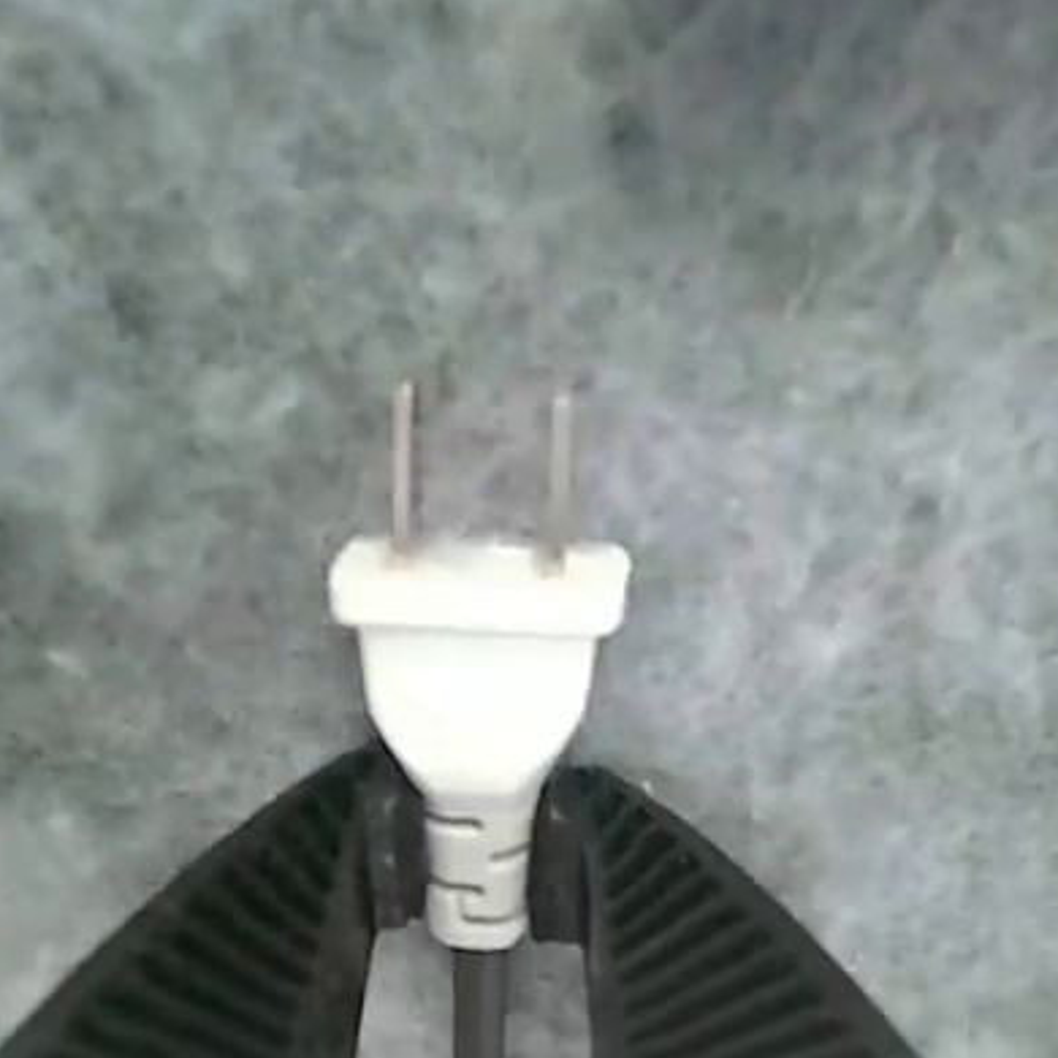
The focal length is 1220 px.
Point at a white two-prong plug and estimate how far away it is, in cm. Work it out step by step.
Pixel: (478, 633)
Endpoints: (338, 620), (587, 696)
Span in the image = sqrt((587 - 338)**2 + (696 - 620)**2) = 260 px
Real span ~ 2.3 cm
Depth = focal length * real span / span in the image = 1220 * 2.3 / 260 = 10.8 cm
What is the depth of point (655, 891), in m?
0.103
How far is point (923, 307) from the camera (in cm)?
10.2
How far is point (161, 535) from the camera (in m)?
0.106
